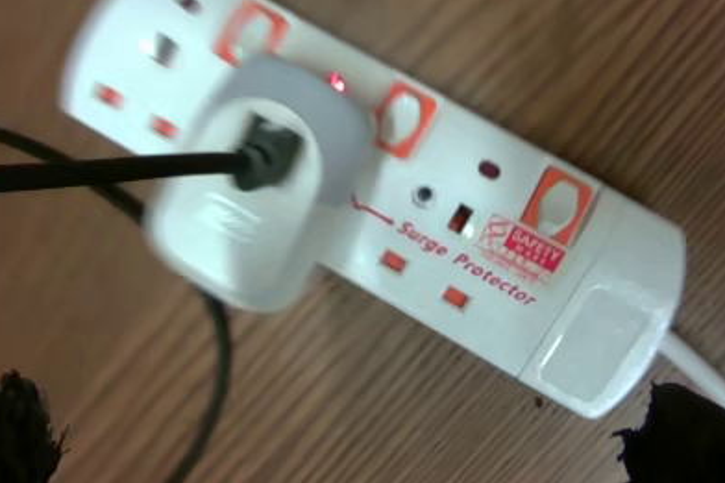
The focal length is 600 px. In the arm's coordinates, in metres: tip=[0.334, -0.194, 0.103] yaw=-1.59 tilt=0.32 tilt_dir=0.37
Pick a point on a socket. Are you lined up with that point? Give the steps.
Socket: at (509, 239)
Spot straight below the gripper: (394, 261)
Gap right in the image ≈ 0.035 m
Gap up in the image ≈ 0.009 m
Image right, in the arm's axes = (cos(yaw), sin(yaw)) = (cos(-1.59), sin(-1.59)) = (-0.019, -1.000)
Image up, in the arm's axes = (-sin(yaw), cos(yaw)) = (1.000, -0.019)
Move = gap right · image right + gap up · image up = 0.035 · (-0.019, -1.000) + 0.009 · (1.000, -0.019) = (0.008, -0.035) m
Target = tip + move = (0.334, -0.194) + (0.008, -0.035) = (0.342, -0.229) m
Length of the move = √(0.008² + (-0.035)²) = 0.036 m
Lined up (within 0.02 m)? 0.036 ≥ 0.02, so no
